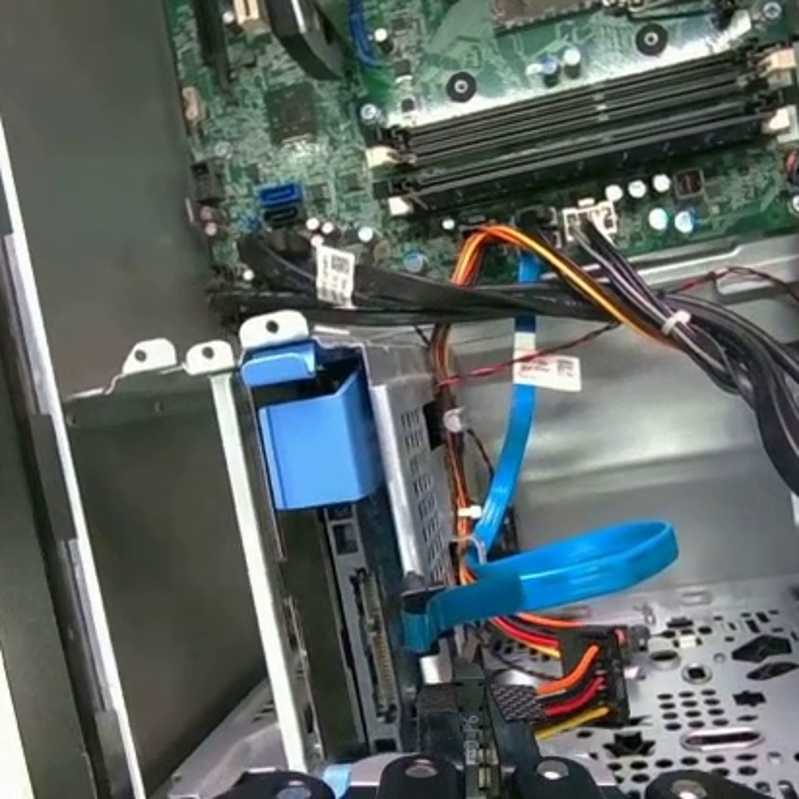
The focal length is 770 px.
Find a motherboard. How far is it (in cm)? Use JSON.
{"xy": [386, 103], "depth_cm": 31.7}
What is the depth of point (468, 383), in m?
0.334
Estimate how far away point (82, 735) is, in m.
0.190
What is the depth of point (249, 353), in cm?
19.1
